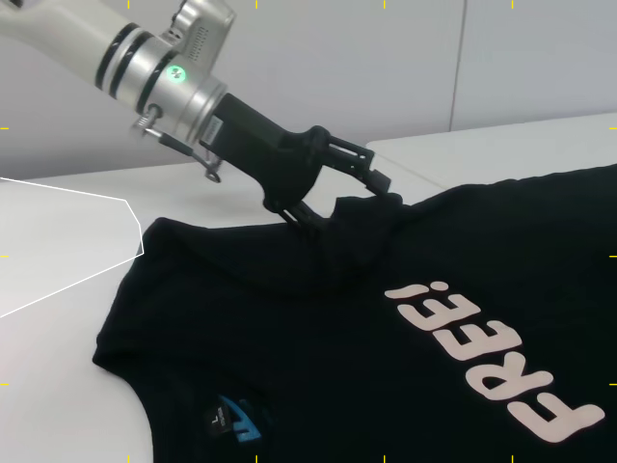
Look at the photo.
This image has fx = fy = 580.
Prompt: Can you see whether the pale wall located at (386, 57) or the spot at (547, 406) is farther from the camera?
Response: That would be the pale wall located at (386, 57).

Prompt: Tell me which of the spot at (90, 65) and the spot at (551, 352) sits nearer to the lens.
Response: The spot at (551, 352) sits closer.

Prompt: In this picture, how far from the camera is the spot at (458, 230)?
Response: 0.569 m, roughly.

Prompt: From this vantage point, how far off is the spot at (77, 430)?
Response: It's about 0.318 m away.

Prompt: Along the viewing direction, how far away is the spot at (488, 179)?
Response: That's 0.720 m.

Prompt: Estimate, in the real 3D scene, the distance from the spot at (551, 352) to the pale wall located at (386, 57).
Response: roughly 0.597 m

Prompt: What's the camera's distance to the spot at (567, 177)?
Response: Maybe 0.720 m.

